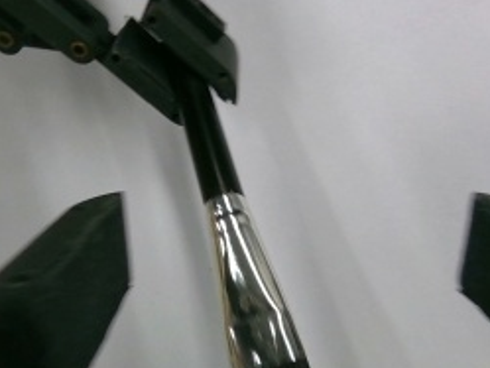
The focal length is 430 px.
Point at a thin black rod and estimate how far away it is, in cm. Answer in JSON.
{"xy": [215, 172], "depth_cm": 11.9}
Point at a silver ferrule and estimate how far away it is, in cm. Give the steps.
Location: (264, 343)
Edges: (219, 198), (269, 366)
Size in pixels = √((269 - 219)² + (366 - 198)²) = 175 px
Physical size ≈ 4.4 cm
Depth = focal length × physical size / size in pixels = 430 × 4.4 / 175 = 10.8 cm
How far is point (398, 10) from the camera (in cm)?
21.6
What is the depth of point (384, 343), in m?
0.173
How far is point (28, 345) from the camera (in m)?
0.063
